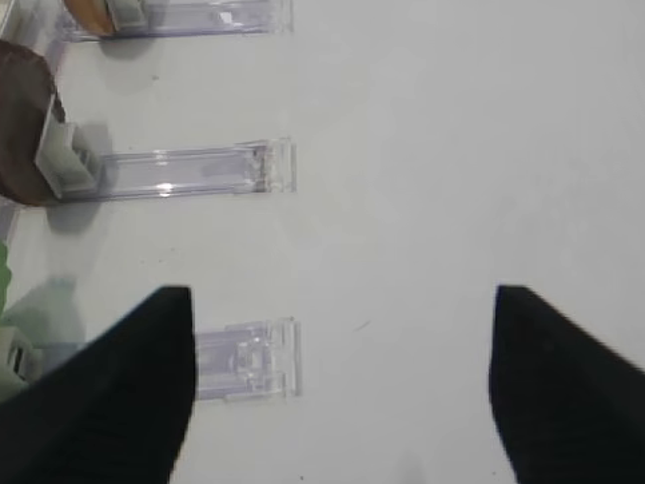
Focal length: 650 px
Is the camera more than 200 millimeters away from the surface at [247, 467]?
yes

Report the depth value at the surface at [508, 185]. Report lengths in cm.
~39.0 centimeters

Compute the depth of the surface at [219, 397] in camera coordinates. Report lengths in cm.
~33.1 centimeters

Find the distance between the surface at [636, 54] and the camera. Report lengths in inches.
~17.4 inches

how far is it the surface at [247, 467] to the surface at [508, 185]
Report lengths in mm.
~215 millimeters

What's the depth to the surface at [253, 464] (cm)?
~31.4 centimeters

